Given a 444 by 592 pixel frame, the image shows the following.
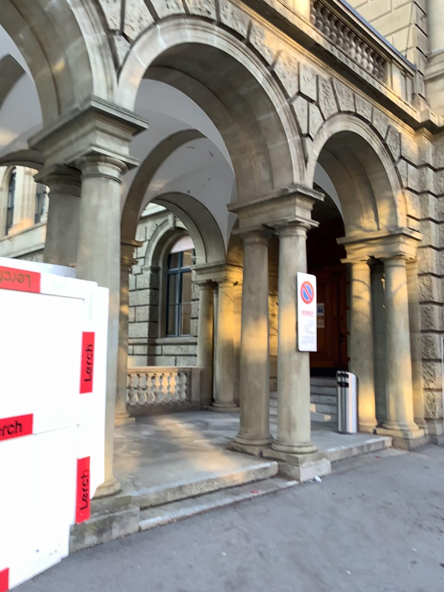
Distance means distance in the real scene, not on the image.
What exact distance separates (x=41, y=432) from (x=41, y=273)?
116 cm

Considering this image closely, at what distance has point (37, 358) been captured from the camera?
3.53 m

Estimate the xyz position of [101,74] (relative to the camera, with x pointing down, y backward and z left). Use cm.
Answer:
(-200, -456, 111)

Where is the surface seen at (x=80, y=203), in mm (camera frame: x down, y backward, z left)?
(-786, -4496, 1281)

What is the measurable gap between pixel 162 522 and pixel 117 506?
1.44ft

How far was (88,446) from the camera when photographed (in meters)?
4.02

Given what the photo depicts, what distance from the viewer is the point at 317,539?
405 centimetres

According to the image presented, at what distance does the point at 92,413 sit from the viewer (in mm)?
4066

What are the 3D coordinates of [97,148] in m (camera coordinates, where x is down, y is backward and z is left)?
(-1.28, -4.45, 1.12)

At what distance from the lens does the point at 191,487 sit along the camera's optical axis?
15.9 ft

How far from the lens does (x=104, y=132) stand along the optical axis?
14.8 feet

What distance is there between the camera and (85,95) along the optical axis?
15.0ft

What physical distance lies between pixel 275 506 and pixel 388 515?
105cm

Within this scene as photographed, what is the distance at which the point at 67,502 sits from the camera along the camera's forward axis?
3797mm

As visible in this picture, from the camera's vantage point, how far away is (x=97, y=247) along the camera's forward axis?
4.35 meters

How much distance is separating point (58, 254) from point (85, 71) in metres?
1.73

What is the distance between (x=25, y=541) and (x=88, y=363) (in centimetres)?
132
